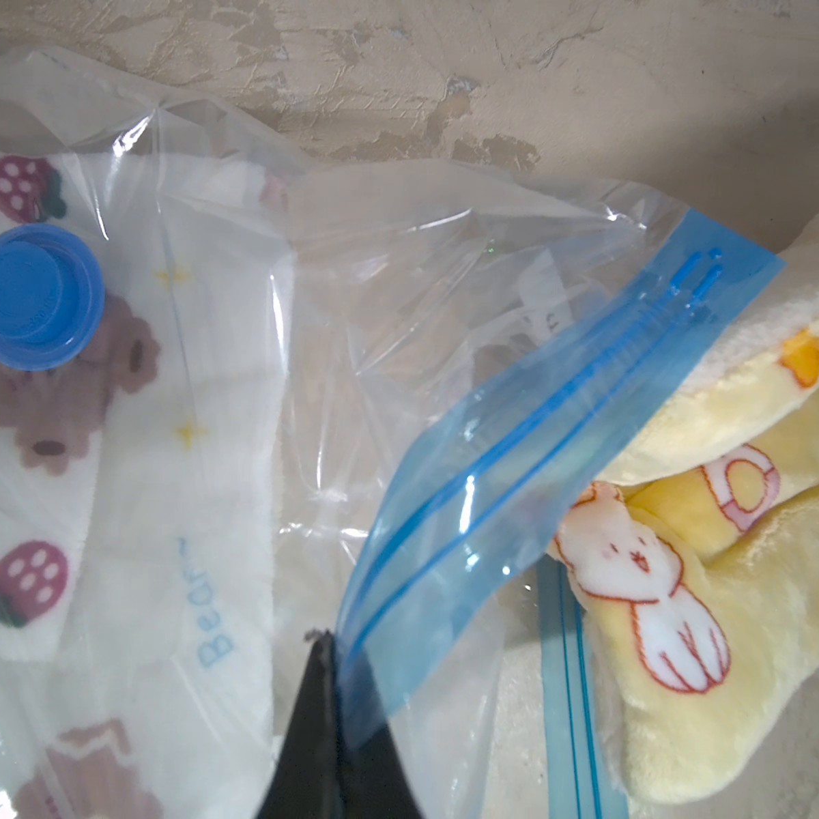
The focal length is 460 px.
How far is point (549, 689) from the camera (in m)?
0.242
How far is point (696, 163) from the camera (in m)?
0.304
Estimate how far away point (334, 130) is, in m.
0.261
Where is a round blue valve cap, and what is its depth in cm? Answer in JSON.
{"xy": [35, 294], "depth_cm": 18.3}
